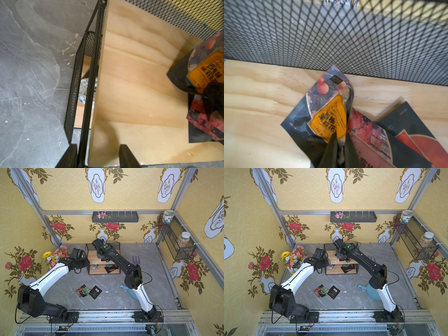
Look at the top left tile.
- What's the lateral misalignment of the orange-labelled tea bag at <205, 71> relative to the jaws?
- 5.0 inches to the right.
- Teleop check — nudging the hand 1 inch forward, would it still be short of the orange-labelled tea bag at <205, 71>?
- Yes.
